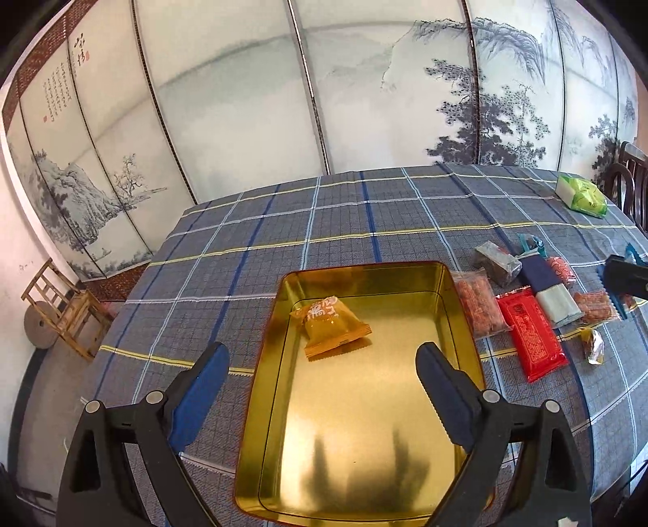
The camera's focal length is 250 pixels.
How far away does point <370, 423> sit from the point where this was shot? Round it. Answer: roughly 19 centimeters
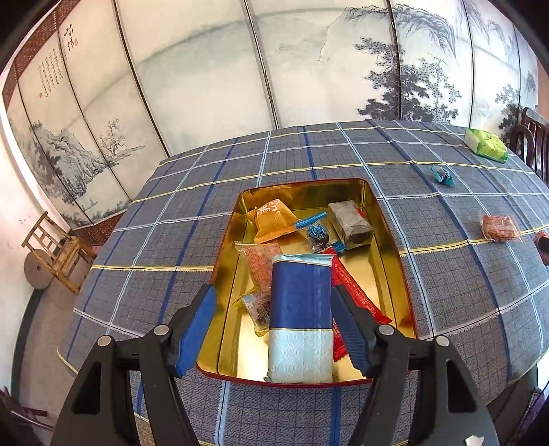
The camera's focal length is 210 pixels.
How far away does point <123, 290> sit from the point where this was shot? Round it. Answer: roughly 27 centimeters
